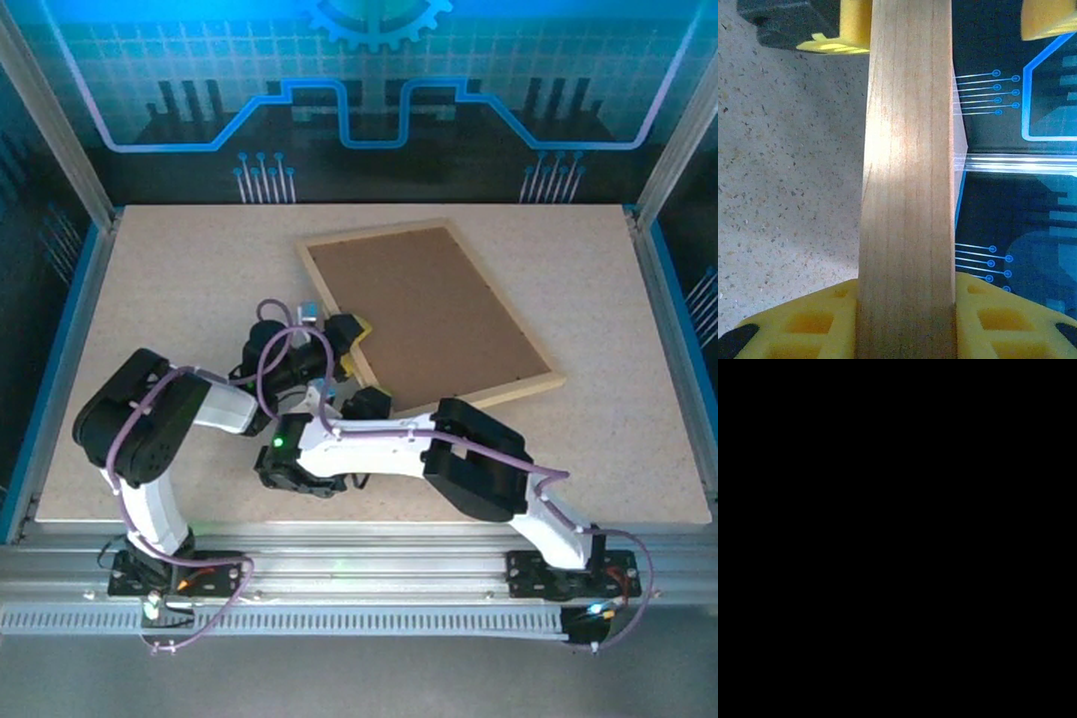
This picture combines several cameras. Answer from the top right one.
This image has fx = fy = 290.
Which of the wooden rail at (909, 149) and point (842, 151) is the camera farther from?
Options: point (842, 151) | the wooden rail at (909, 149)
point (842, 151)
Which of point (1066, 72) and point (855, 224) is the camera farther from?
Options: point (855, 224) | point (1066, 72)
point (1066, 72)
Which of point (797, 121) and point (828, 17) is the camera farther from?
Options: point (828, 17) | point (797, 121)
point (797, 121)
Which of point (909, 178) and point (841, 170) is the camera farther from?
Options: point (909, 178) | point (841, 170)
point (841, 170)
Distance between the wooden rail at (909, 149) and point (855, 224) please
Options: 0.220 metres | 0.321 metres
0.220 metres
